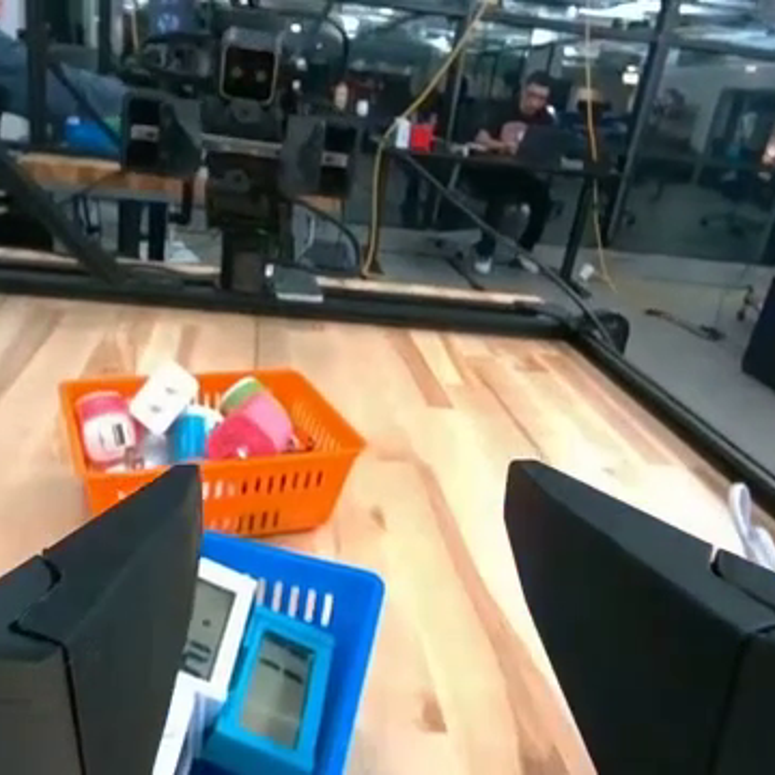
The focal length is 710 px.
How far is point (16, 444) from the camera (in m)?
0.457
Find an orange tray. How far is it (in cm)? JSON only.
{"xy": [272, 496], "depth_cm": 38.1}
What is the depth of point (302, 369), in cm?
63.1
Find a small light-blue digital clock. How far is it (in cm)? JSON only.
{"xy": [261, 741], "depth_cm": 23.4}
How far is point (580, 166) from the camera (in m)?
4.003
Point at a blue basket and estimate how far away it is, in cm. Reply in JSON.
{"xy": [330, 593], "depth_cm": 28.2}
